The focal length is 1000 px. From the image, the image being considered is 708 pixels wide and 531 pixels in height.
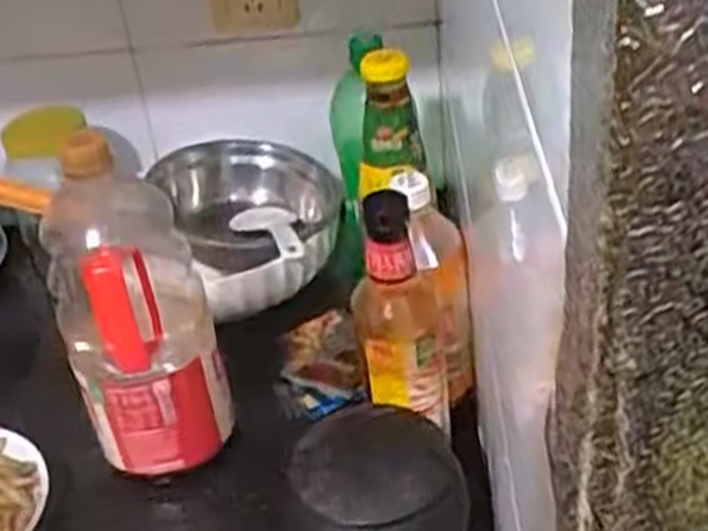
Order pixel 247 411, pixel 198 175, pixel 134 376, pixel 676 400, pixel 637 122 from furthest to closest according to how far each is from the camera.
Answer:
pixel 198 175
pixel 247 411
pixel 134 376
pixel 676 400
pixel 637 122

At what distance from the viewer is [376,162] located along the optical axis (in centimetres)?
83.3

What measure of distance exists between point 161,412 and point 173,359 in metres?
0.061

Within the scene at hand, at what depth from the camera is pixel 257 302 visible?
0.938 metres

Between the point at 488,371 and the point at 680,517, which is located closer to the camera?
the point at 680,517

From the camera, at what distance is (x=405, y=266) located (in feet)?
2.205

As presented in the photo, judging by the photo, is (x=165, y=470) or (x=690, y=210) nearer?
(x=690, y=210)

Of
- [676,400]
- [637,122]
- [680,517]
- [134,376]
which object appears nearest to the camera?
[637,122]

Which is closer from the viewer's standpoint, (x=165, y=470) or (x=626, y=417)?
(x=626, y=417)

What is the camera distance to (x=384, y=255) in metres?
0.666

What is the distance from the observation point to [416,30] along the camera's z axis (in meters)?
0.968

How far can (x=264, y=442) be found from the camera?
84.5 centimetres

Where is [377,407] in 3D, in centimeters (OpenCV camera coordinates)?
(1.7, 10.0, 71.0)

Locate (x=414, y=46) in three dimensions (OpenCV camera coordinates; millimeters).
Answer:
(58, -212, 970)

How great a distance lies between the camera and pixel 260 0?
95.6cm

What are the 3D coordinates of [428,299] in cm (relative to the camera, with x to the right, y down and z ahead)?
(5.0, 2.3, 68.2)

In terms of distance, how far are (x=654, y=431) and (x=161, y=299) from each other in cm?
64.6

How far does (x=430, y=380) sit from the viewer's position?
0.715 meters

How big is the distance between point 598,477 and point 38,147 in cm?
85.6

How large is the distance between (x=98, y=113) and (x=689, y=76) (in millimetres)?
1019

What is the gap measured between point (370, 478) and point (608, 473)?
1.386 feet

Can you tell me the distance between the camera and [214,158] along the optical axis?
3.254 feet

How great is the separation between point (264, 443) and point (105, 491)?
0.453ft
